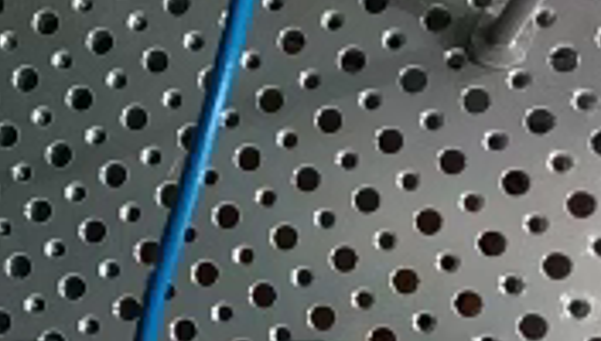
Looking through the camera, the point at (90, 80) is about 339 millimeters away.
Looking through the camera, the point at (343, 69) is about 341 millimeters away.
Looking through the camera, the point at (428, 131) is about 334 millimeters away.
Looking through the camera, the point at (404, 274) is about 335 millimeters away.
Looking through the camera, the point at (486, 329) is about 328 millimeters away.
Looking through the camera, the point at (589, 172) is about 331 millimeters away.
